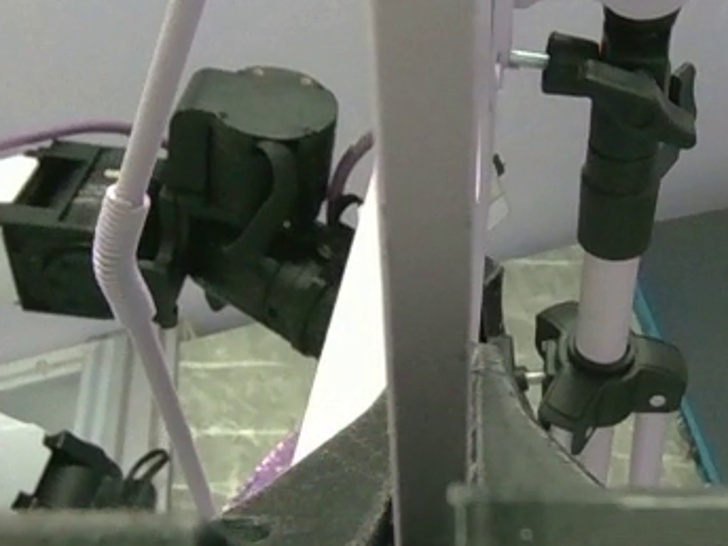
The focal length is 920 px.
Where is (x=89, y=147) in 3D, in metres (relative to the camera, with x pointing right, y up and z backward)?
(-0.128, 0.060, -0.458)

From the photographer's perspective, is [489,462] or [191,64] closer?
[489,462]

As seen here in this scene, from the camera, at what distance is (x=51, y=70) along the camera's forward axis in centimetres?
78.0

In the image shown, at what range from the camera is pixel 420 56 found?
0.06 metres

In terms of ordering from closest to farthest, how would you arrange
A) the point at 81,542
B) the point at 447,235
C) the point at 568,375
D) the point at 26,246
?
1. the point at 81,542
2. the point at 447,235
3. the point at 26,246
4. the point at 568,375

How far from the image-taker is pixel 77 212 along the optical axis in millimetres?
430

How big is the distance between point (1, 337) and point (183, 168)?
598 millimetres

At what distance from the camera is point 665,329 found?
0.74 metres

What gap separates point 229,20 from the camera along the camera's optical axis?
2.477ft

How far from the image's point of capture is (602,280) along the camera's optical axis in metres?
0.46

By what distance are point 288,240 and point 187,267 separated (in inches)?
2.17

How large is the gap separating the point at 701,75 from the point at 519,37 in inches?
7.44

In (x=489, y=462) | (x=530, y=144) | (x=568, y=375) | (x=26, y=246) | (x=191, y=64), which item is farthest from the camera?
(x=530, y=144)

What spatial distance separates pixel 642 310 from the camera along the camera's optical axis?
765 mm

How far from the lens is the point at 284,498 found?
85 millimetres

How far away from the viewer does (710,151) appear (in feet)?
2.92

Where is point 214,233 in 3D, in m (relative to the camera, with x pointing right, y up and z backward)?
(-0.067, 0.018, -0.436)

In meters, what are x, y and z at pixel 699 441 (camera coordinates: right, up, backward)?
(0.247, -0.124, -0.652)

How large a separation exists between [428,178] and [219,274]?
388 mm

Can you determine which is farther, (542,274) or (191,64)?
(542,274)

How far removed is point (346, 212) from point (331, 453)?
365 mm

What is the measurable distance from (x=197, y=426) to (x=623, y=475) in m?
0.37

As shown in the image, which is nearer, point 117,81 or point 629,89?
point 629,89
